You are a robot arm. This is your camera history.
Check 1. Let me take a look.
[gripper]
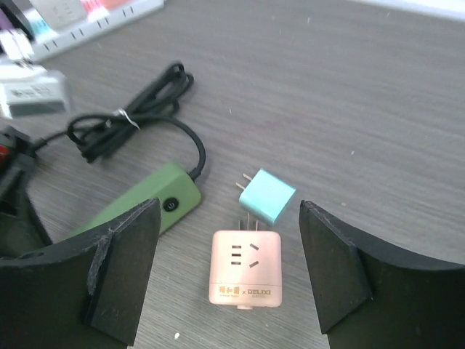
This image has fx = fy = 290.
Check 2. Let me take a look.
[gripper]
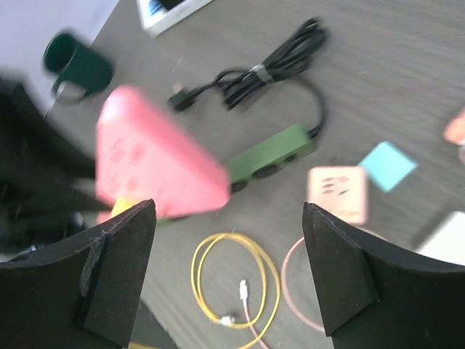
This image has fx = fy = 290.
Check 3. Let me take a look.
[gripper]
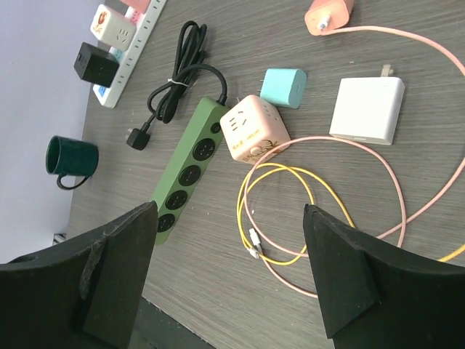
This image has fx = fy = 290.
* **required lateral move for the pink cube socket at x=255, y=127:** Right
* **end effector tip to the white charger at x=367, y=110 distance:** 18.2 centimeters
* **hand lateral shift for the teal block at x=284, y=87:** Right: 5.9 centimeters
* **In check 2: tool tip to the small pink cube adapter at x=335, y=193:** 17.2 centimeters
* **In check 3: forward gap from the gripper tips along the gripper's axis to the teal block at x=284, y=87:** 20.0 centimeters
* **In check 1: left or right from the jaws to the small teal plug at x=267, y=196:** Right
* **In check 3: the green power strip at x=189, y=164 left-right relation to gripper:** Left
